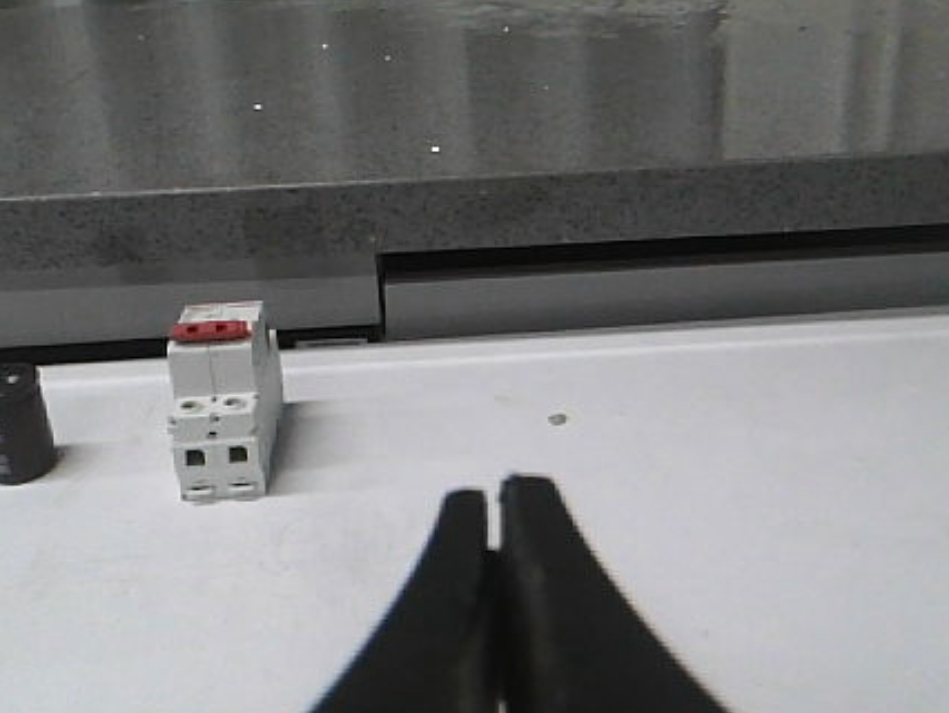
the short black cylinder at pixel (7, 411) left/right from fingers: 21.0 cm to the left.
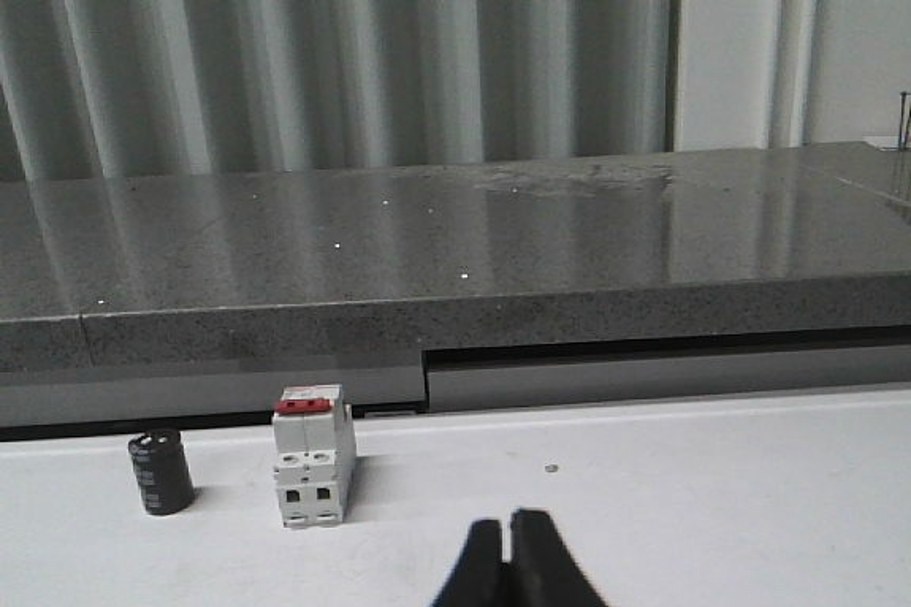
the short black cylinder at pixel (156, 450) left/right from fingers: 21.2 cm to the left.
